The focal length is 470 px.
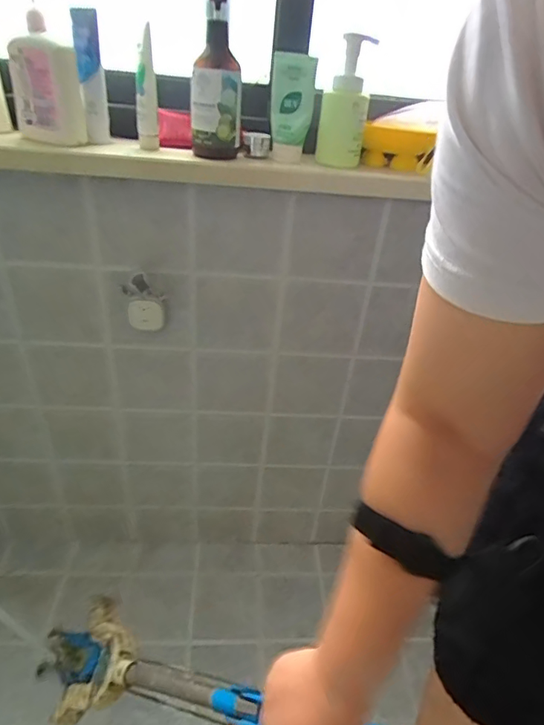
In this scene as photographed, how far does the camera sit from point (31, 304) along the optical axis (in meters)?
0.761

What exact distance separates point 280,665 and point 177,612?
72.7 cm

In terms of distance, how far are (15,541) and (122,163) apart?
3.021 feet

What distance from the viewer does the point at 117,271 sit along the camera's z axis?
730 millimetres

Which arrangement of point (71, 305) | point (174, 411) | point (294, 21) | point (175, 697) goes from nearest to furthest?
1. point (175, 697)
2. point (294, 21)
3. point (71, 305)
4. point (174, 411)

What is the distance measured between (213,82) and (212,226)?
0.187 m

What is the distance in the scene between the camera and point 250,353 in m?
0.834

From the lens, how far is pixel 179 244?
28.39 inches

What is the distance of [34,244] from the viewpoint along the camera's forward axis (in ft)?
2.312

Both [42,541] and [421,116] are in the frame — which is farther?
[42,541]

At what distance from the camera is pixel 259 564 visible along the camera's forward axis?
1108 millimetres

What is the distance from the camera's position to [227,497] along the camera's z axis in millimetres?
1052

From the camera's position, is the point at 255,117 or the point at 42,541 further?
the point at 42,541

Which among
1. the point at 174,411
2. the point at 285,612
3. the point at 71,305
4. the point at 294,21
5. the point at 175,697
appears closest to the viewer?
the point at 175,697

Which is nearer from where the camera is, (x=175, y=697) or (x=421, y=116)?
(x=175, y=697)

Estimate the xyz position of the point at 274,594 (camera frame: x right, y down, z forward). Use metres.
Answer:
(0.006, 0.526, 1.059)

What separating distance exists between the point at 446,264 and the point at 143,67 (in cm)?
56.4

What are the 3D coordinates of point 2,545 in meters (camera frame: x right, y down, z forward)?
(-0.637, 0.433, 1.104)

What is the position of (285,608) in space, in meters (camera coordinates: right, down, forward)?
(0.030, 0.547, 1.037)

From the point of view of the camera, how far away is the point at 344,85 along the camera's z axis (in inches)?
25.44

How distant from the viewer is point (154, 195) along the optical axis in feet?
2.139

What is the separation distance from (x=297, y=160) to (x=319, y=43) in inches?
6.88

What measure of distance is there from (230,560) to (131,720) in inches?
13.85
